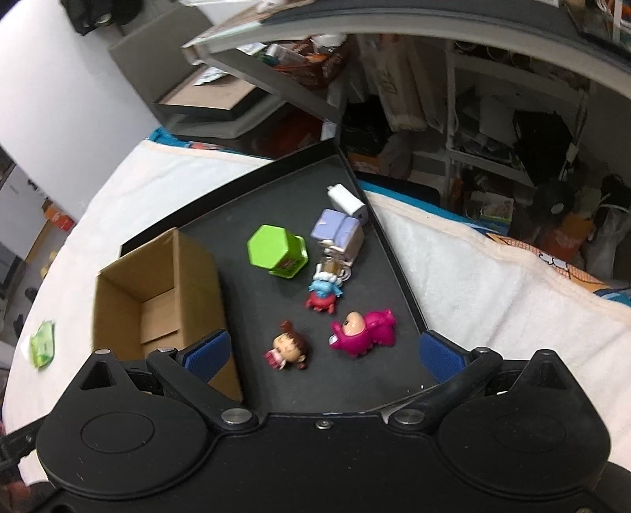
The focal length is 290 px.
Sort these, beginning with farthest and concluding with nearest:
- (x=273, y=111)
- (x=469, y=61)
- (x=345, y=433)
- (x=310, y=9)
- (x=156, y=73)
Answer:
(x=156, y=73)
(x=273, y=111)
(x=469, y=61)
(x=310, y=9)
(x=345, y=433)

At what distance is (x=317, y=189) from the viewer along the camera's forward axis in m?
0.38

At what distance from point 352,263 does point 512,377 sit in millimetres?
242

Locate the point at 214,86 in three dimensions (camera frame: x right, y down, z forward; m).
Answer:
(-0.309, -0.490, 0.684)

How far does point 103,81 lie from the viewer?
1.01 m

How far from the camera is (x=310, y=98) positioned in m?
0.58

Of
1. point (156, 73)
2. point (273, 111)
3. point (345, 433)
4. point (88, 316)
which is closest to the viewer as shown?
point (345, 433)

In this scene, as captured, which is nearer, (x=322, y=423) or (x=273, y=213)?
(x=322, y=423)

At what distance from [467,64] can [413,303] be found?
1.400 feet

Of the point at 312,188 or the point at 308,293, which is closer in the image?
the point at 308,293

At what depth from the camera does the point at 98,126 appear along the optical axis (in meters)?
1.11

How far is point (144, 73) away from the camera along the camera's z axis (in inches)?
25.27

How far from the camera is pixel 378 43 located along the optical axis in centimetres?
46.9

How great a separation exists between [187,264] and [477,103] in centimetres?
68.8

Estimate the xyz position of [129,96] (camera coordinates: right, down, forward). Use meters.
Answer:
(-1.086, -0.918, 1.185)

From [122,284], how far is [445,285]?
382mm

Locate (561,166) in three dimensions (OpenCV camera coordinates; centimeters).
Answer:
(48.2, -19.0, 43.0)

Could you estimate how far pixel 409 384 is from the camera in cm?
24.3

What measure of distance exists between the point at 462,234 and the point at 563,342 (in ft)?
0.52

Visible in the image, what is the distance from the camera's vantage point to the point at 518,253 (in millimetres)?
254

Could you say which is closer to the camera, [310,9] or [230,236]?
[310,9]

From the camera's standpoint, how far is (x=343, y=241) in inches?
11.29

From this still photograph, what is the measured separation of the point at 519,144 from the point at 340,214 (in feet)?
1.57
